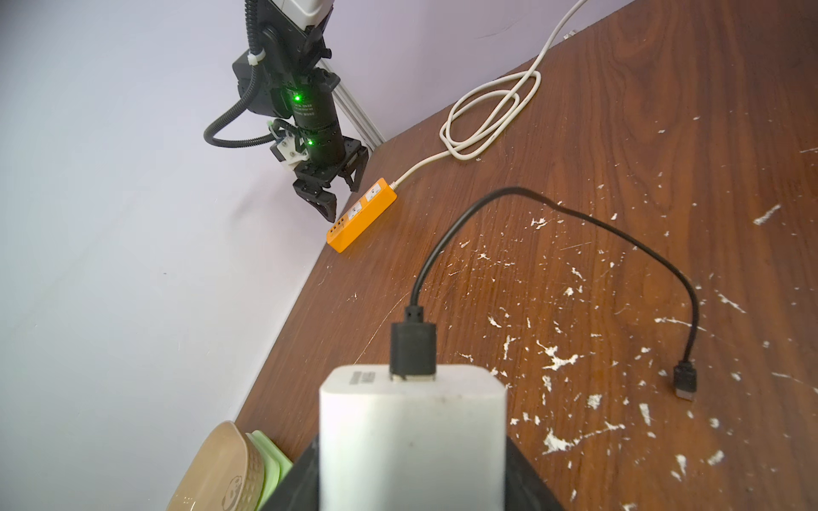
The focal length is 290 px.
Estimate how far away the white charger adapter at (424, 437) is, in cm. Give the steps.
Physical size ≈ 4.3 cm
Edges: (320, 437), (505, 437)
Size in pixels = 505 - 320 = 185 px
Distance from the camera = focal length * physical size / size in pixels = 290 * 4.3 / 185 = 6.7 cm
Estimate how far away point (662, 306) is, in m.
0.207
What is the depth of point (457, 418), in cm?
6.6
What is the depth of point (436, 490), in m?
0.065
